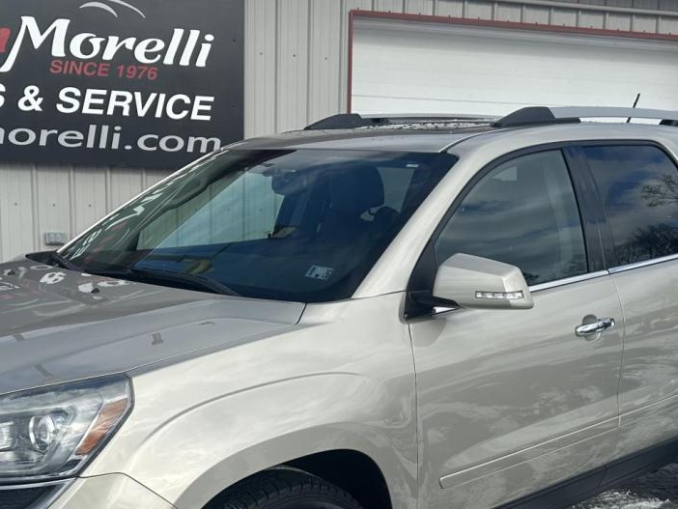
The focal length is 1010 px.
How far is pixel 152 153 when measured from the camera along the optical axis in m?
7.96

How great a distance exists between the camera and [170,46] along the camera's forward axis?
26.0ft

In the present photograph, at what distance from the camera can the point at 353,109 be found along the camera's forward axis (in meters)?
8.80

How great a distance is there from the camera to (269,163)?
13.1ft

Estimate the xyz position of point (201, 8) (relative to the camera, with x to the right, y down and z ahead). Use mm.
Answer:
(-1058, -1873, 7961)

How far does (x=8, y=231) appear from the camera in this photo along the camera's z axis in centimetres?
759

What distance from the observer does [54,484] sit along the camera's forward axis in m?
2.27

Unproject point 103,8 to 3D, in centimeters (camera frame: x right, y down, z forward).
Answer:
(-175, -182, 770)

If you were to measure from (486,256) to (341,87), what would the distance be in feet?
17.5

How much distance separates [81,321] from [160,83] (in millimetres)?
5361

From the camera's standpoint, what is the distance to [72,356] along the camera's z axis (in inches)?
99.3

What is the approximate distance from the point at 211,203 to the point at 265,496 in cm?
161

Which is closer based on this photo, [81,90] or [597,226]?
[597,226]

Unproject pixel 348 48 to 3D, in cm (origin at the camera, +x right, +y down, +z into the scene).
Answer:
(7, -168, 852)

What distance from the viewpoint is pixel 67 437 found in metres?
2.33

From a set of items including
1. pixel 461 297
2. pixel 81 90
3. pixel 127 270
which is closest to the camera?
pixel 461 297

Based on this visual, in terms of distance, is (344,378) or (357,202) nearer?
(344,378)

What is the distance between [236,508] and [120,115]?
575cm

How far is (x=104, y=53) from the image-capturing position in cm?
776

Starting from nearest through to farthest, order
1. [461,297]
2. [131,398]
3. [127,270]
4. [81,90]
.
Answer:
[131,398] < [461,297] < [127,270] < [81,90]

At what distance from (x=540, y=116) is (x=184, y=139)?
4537 mm

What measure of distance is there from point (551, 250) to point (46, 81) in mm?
5064

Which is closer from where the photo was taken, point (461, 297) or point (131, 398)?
point (131, 398)
